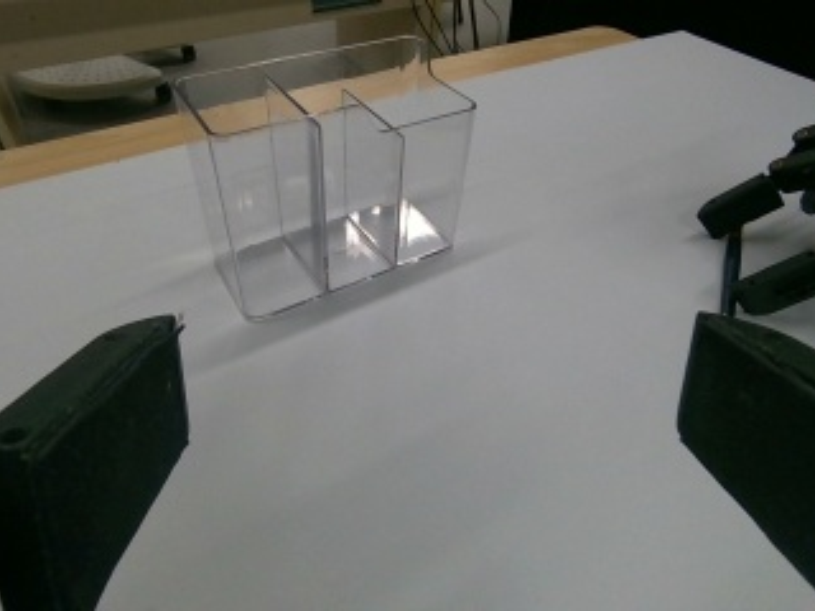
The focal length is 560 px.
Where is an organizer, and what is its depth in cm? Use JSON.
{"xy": [327, 148], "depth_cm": 23.2}
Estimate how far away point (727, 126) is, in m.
0.44
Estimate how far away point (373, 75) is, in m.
0.28
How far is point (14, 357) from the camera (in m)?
0.26
